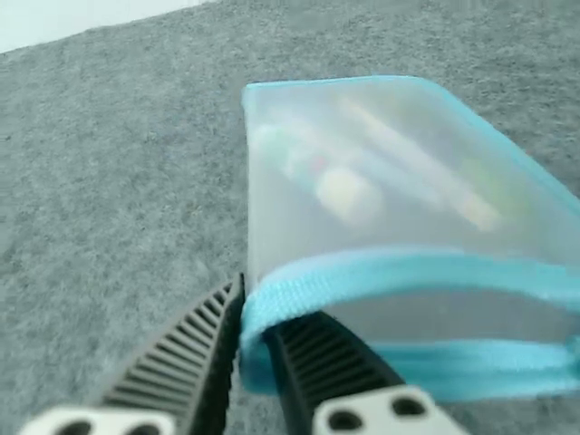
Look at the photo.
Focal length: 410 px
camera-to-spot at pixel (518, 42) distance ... 29.3 centimeters.
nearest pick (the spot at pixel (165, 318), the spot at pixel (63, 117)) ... The spot at pixel (165, 318).
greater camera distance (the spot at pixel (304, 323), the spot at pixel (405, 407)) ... The spot at pixel (304, 323).
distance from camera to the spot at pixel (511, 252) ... 18.6 centimeters.
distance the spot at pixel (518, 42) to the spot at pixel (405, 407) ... 30.6 centimeters.
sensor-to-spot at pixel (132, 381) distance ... 8.6 centimeters.
